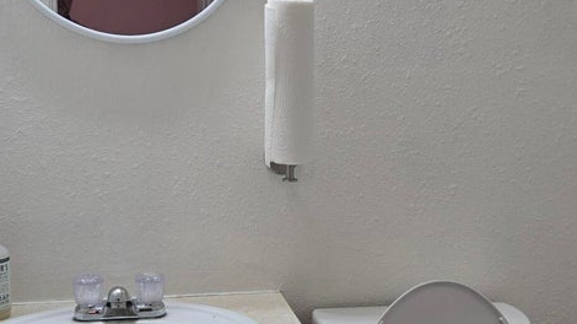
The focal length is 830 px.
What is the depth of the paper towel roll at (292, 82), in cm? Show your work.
Edge pixels: (289, 0), (289, 167)
Actual span ≈ 30.1 cm
Span in the image = 167 - 0 = 167 px
Depth = focal length · actual span / span in the image = 830 · 30.1 / 167 = 149.6 cm
